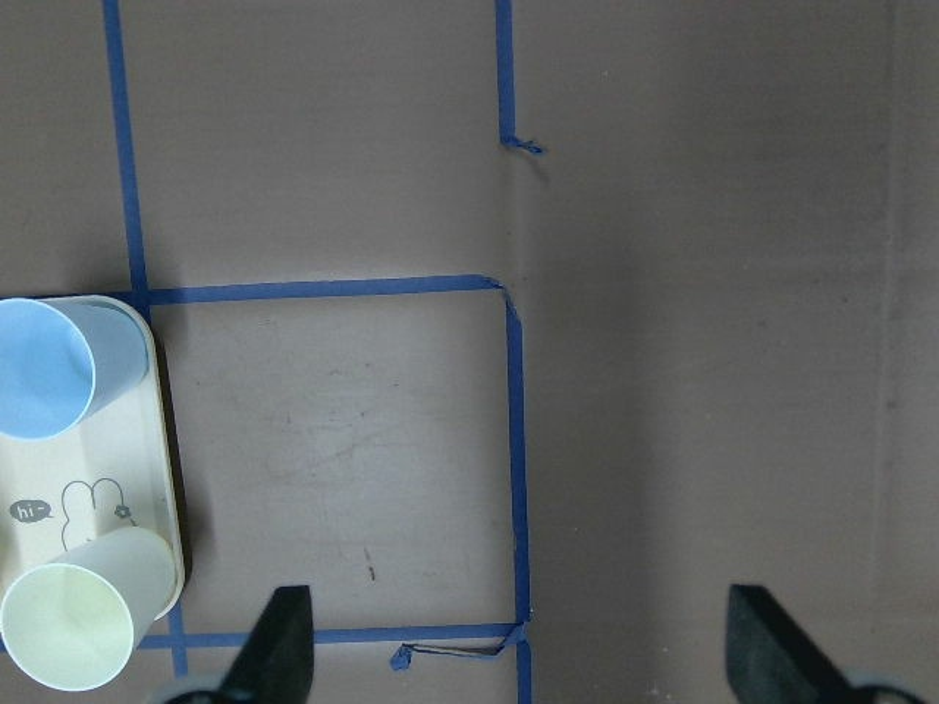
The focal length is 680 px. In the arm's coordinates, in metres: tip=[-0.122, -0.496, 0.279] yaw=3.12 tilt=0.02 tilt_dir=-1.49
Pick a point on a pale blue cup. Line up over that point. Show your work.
Pale blue cup: at (74, 355)
Going straight down, the gripper lands at: (496, 402)
Offset right in the picture ≈ -0.276 m
Offset up in the picture ≈ 0.037 m
Picture right, in the arm's axes = (cos(yaw), sin(yaw)) = (cos(3.12), sin(3.12)) = (-1.000, 0.022)
Picture up, in the arm's axes = (-sin(yaw), cos(yaw)) = (-0.022, -1.000)
Move = offset right × picture right + offset up × picture up = -0.276 × (-1.000, 0.022) + 0.037 × (-0.022, -1.000) = (0.275, -0.043) m
Goal = tip + move = (-0.122, -0.496) + (0.275, -0.043) = (0.153, -0.539) m
Distance to move = √(0.275² + (-0.043)²) = 0.278 m
Lined up before the move (within 0.02 m)? 0.278 ≥ 0.02, so no
